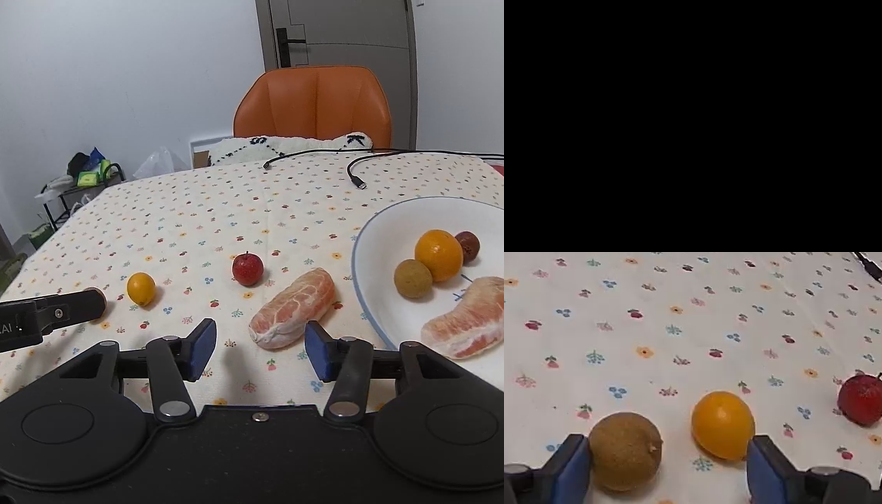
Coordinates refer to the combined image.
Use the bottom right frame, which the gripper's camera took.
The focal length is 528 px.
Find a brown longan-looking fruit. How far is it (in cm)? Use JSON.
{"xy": [626, 451], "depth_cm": 16.5}
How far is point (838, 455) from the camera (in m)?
0.224
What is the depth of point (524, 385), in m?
0.206
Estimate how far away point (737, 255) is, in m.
0.377
